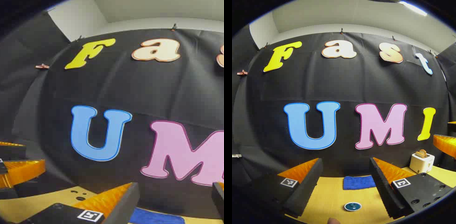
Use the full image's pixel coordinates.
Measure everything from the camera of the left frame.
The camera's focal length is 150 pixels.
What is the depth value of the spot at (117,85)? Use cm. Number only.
82.2
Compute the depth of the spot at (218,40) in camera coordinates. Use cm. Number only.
68.6
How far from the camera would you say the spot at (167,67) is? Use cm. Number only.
73.2
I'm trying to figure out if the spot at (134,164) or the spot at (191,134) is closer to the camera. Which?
spot at (191,134)
